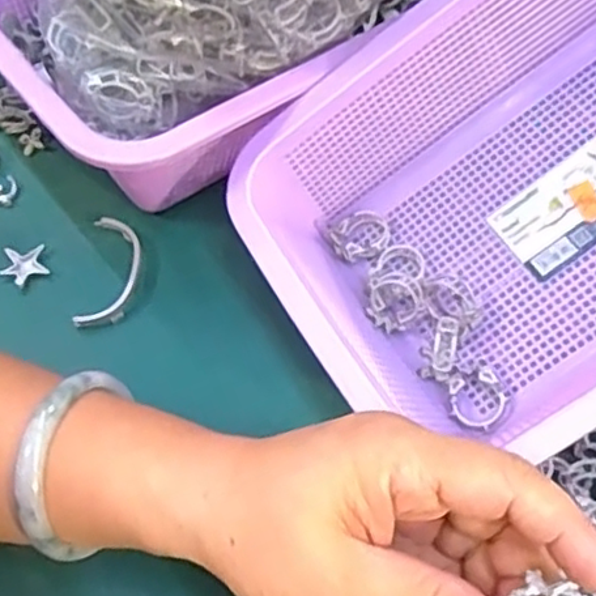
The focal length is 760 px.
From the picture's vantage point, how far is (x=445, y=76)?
0.377 m

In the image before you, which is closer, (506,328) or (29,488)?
(29,488)

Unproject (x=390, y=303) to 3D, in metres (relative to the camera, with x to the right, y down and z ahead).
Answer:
(0.045, 0.003, 0.372)

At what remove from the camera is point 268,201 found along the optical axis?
35.8cm

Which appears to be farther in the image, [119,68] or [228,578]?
[119,68]

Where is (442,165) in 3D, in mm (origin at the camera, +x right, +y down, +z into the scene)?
(75, -69, 400)

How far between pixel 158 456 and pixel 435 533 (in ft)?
0.307

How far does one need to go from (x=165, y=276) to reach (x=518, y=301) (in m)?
0.176

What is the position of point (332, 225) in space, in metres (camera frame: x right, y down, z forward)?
(0.018, -0.037, 0.397)

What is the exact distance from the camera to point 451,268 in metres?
0.379

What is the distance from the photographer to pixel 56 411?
257 millimetres

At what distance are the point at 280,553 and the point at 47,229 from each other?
0.246 metres

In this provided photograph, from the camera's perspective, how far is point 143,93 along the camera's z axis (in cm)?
36.4

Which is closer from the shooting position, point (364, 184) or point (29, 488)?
point (29, 488)

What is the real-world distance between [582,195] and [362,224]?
107 mm

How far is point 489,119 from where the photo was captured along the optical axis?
39.6 centimetres

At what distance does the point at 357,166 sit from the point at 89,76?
0.138 metres

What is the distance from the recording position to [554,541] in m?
0.209

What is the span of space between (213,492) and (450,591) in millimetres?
76

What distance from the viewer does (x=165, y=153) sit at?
13.07 inches

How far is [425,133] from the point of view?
15.53 inches

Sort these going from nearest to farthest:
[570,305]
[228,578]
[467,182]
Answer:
[228,578], [570,305], [467,182]

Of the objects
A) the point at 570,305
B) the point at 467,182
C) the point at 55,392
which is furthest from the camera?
the point at 467,182
